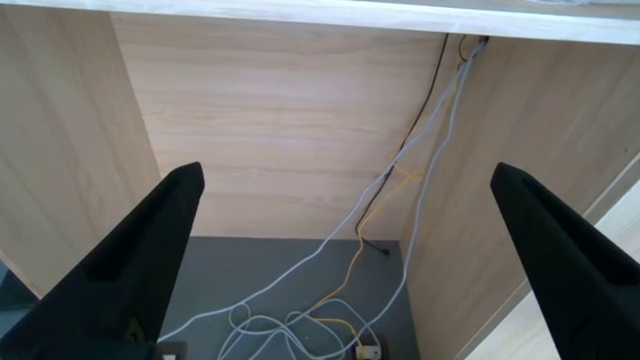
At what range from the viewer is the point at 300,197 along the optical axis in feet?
3.950

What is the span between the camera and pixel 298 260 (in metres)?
1.294

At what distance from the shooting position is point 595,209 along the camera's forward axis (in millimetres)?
515

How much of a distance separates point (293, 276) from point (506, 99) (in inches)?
33.35

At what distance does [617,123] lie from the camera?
481 millimetres

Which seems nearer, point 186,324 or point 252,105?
point 252,105

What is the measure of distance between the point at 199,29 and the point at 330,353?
0.940 meters

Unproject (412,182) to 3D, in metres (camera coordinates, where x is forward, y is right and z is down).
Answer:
(1.153, 0.291, 0.012)

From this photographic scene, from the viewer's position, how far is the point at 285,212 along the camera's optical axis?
1253 mm

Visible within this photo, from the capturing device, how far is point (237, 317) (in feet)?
3.815

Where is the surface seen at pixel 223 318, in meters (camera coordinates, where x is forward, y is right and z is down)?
(1.159, -0.296, 0.433)

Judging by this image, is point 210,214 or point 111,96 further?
point 210,214

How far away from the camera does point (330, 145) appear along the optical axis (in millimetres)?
1053

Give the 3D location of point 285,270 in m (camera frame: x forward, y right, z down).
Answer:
(1.267, -0.113, 0.311)

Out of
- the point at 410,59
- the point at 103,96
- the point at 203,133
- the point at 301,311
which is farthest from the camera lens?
the point at 301,311

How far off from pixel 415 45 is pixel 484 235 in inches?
17.68

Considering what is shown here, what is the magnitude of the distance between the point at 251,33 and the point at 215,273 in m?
0.790

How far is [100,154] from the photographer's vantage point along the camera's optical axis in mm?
743

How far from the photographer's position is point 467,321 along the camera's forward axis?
0.837 meters

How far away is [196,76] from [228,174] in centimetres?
32.4

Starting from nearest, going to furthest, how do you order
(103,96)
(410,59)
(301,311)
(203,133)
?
(103,96) < (410,59) < (203,133) < (301,311)

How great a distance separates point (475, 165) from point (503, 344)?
15.32 inches
